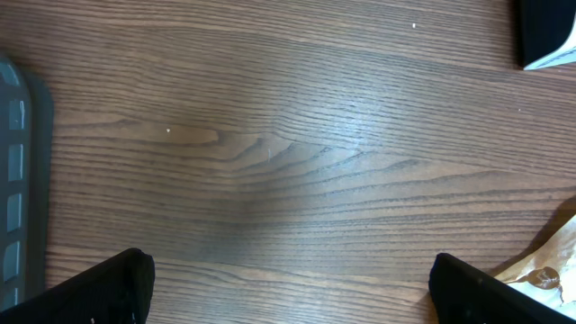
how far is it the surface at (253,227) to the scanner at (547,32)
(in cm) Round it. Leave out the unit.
29
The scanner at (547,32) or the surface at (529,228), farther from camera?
surface at (529,228)
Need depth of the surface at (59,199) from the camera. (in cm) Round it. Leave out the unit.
26
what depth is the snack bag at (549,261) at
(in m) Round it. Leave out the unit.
0.26
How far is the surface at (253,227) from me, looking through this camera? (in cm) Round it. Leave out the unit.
27
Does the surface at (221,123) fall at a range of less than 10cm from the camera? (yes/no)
no
